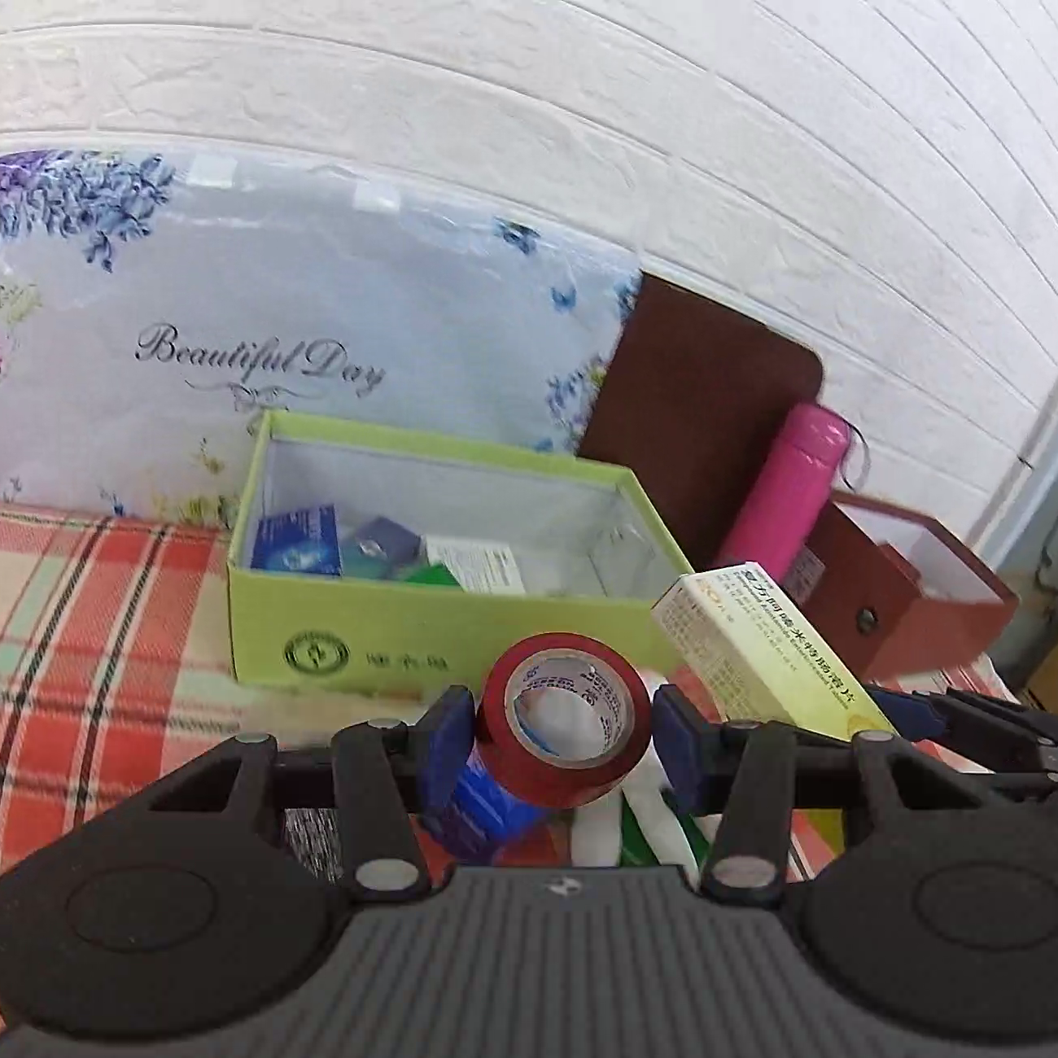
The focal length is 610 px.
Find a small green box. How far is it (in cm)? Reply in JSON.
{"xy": [592, 545], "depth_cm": 50.8}
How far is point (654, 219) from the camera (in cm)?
38.7
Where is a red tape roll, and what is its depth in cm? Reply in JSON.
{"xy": [574, 662], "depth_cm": 14.7}
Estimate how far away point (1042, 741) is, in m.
0.171
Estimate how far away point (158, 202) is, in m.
0.255
